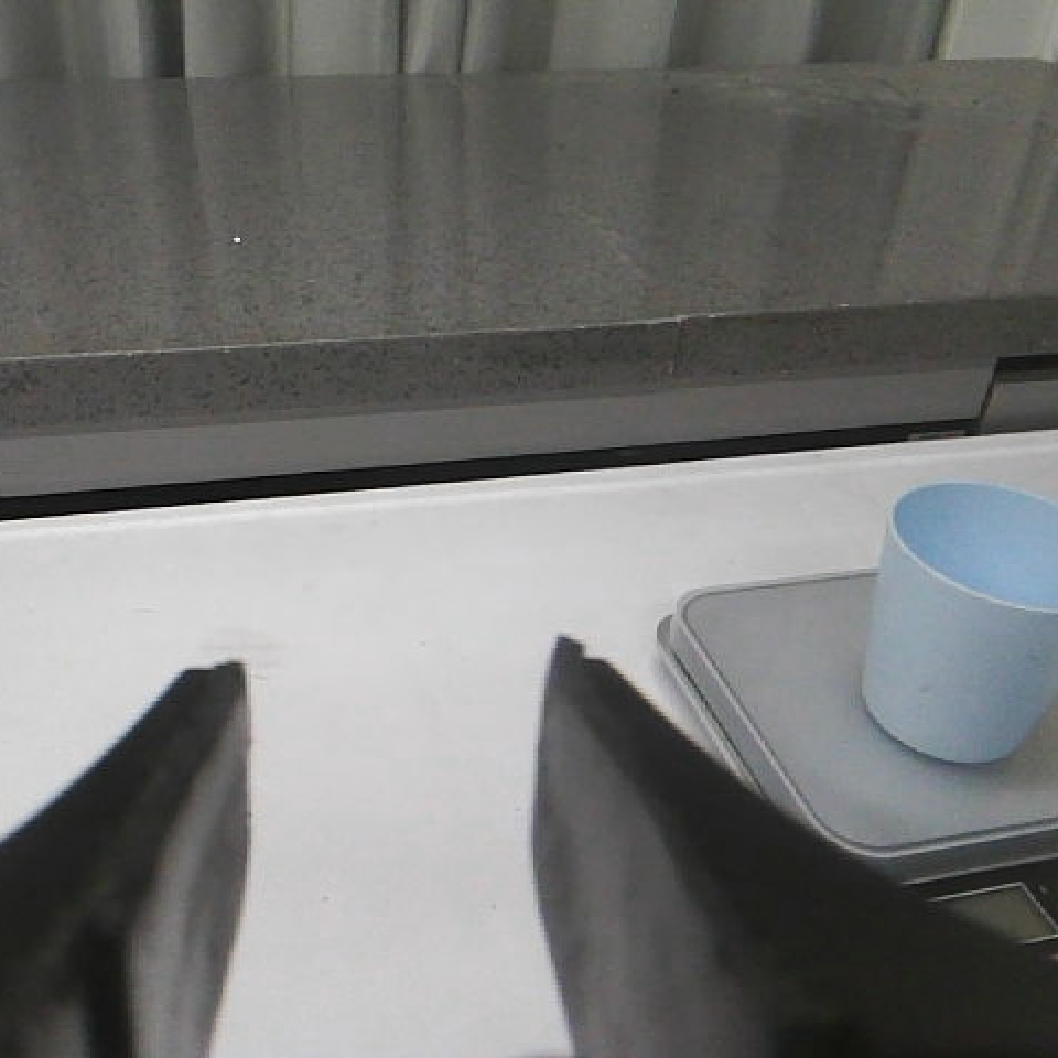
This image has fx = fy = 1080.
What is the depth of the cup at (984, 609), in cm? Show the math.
Physical span ≈ 9.8 cm
Endpoints: (962, 761), (1003, 488)
Span in the image = sqrt((1003 - 962)^2 + (761 - 488)^2) = 276 px
Depth = focal length * physical span / span in the image = 1080 * 9.8 / 276 = 38.3 cm
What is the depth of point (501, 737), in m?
0.46
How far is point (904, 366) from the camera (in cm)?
64.3
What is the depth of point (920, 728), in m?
0.39
